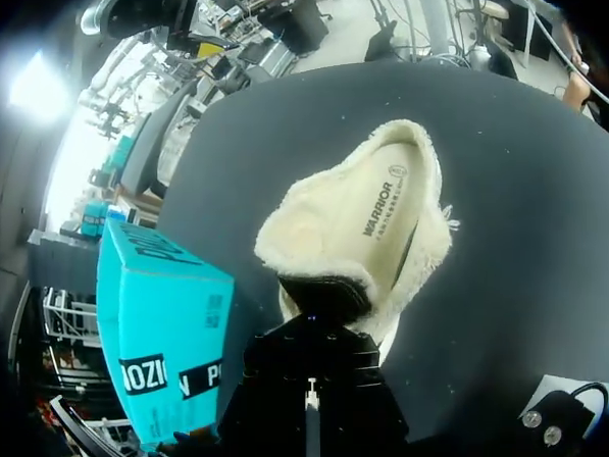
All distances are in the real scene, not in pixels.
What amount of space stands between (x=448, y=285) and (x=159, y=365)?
322 mm

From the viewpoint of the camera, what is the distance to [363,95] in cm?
24.7

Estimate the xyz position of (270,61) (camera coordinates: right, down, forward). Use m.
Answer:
(-0.298, -1.440, 1.432)

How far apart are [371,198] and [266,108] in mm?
294

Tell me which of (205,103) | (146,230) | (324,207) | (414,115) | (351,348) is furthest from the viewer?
(205,103)

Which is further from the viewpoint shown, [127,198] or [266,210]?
[127,198]

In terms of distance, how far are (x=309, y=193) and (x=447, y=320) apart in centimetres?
15.9

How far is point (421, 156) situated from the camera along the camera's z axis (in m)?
0.15

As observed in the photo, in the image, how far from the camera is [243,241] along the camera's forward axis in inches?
11.44

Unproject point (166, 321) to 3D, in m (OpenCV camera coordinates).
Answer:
(-0.156, 0.103, 0.190)

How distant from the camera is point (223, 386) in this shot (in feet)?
0.82

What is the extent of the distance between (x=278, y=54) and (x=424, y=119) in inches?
76.96

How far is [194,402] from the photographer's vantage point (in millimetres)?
211

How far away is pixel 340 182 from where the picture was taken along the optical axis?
151 millimetres

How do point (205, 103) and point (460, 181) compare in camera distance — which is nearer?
point (460, 181)

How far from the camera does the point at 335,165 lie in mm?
243

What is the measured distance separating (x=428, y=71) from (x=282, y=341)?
0.34 metres

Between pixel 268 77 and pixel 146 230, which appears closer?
pixel 146 230

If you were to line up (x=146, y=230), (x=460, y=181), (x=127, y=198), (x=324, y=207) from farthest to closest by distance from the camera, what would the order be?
(x=127, y=198), (x=146, y=230), (x=460, y=181), (x=324, y=207)

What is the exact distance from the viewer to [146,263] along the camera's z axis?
0.624 ft

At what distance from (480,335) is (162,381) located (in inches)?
13.85

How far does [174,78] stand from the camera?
2.28 meters

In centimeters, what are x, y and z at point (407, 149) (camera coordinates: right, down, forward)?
(9.2, -7.2, 17.0)
